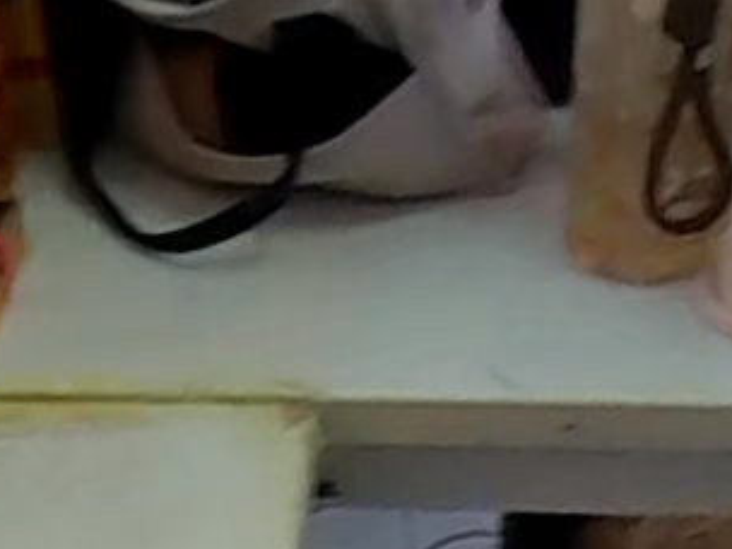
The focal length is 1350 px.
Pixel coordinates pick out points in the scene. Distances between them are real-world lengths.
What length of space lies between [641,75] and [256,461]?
0.258 meters

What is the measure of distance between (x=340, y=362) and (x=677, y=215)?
0.176m

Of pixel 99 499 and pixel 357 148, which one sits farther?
pixel 357 148

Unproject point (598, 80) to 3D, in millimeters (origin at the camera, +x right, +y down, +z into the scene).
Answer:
(108, -90, 632)

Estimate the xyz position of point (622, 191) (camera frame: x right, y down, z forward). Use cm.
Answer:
(12.2, -4.0, 65.3)

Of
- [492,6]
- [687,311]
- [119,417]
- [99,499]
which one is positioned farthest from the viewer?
[492,6]

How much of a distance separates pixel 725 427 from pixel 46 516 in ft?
0.935

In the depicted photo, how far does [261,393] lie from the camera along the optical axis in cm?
58.1

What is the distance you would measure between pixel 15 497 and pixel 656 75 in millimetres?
344

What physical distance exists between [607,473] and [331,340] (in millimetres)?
136

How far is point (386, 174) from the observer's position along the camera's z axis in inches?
27.64

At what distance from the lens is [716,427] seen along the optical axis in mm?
586

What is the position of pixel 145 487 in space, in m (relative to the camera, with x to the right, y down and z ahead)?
(-0.086, 0.083, 0.527)

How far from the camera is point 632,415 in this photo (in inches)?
22.89

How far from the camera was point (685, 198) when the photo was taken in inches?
25.02

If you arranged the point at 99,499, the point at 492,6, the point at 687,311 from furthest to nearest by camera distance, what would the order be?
1. the point at 492,6
2. the point at 687,311
3. the point at 99,499

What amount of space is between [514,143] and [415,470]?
213 mm

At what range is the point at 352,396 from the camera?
0.584m

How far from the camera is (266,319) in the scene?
64.5cm

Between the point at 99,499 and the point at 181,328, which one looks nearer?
the point at 99,499

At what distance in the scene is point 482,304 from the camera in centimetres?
64.3

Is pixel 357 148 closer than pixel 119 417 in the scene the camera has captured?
No

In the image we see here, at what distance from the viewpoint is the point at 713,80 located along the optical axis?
609 mm
